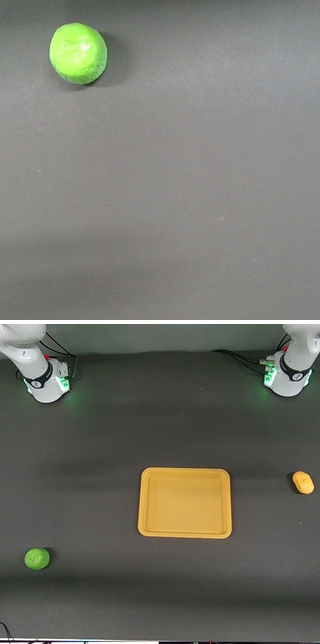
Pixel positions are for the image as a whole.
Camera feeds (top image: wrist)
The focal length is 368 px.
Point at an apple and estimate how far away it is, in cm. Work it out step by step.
Location: (80, 54)
Endpoints: (48, 53), (107, 53)
Size in pixels = 107 - 48 = 59 px
Actual size ≈ 7.8 cm
Depth = focal length · actual size / size in pixels = 368 · 7.8 / 59 = 48.7 cm
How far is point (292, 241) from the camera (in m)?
0.57
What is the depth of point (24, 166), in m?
0.56
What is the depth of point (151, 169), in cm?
55.0
